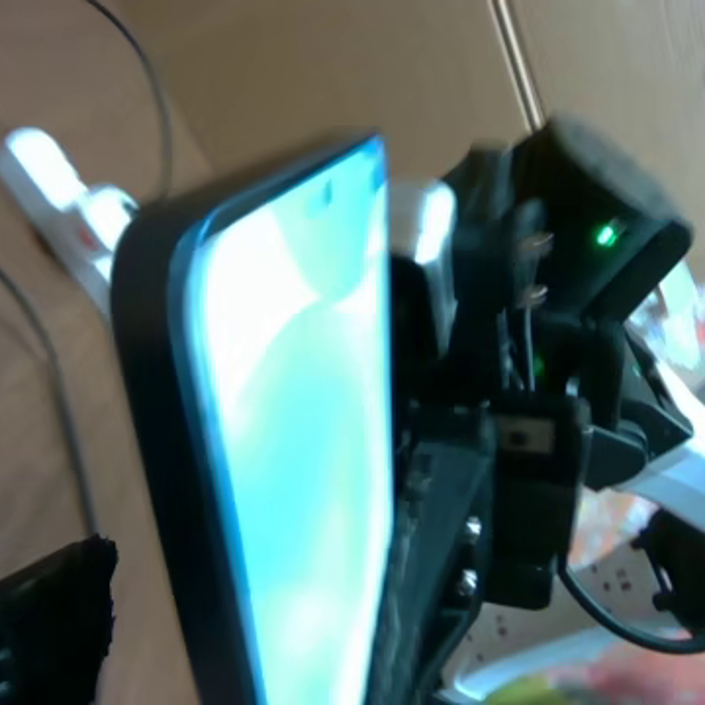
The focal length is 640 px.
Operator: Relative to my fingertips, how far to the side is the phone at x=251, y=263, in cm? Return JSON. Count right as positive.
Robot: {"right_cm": -1.5}
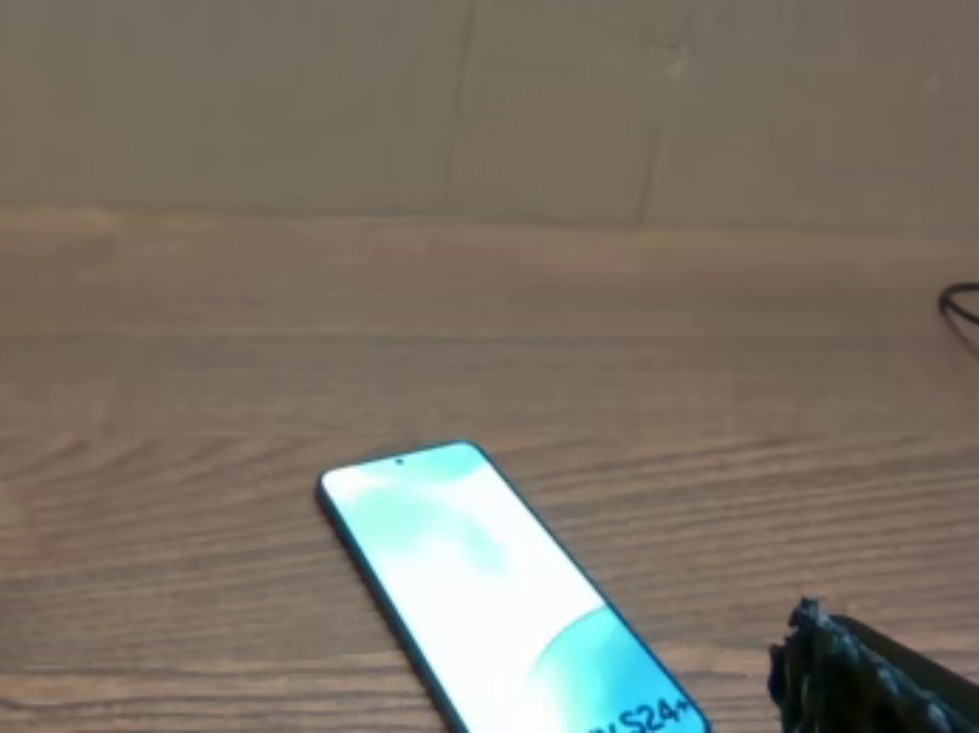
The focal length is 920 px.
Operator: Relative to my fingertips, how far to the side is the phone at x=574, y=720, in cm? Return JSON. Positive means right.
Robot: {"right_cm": 6.6}
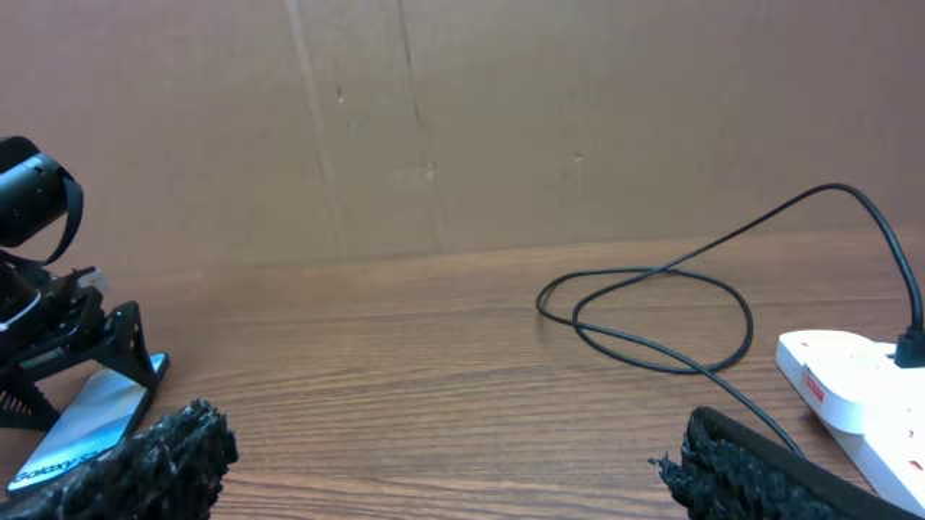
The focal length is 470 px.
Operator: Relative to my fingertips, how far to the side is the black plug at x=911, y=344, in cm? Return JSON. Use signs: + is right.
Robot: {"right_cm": 26.0}
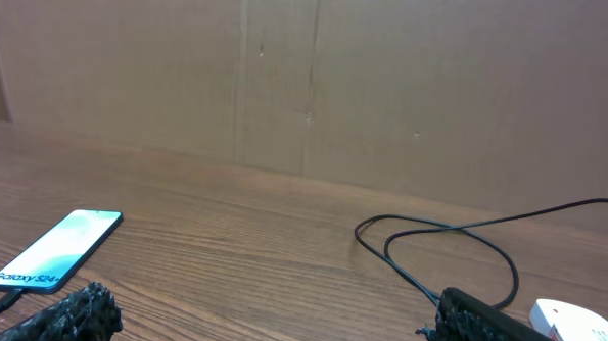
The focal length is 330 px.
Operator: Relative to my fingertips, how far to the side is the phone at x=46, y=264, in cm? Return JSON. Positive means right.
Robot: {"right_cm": -26.6}
